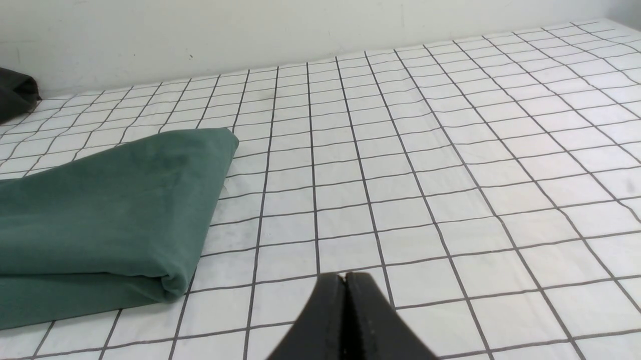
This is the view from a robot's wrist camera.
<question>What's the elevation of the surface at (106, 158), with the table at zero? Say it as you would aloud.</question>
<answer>five centimetres</answer>
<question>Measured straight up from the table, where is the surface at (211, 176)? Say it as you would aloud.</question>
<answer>three centimetres</answer>
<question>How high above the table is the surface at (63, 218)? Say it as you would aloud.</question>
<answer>three centimetres</answer>
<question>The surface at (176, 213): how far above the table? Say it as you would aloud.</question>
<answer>four centimetres</answer>
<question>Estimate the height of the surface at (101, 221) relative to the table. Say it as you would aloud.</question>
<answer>four centimetres</answer>
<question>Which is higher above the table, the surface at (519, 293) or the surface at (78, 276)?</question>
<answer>the surface at (78, 276)</answer>
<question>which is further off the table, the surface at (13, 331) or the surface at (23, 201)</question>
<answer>the surface at (23, 201)</answer>
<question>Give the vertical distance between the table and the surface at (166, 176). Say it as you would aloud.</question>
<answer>four centimetres</answer>
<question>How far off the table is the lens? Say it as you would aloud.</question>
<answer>twenty-three centimetres</answer>
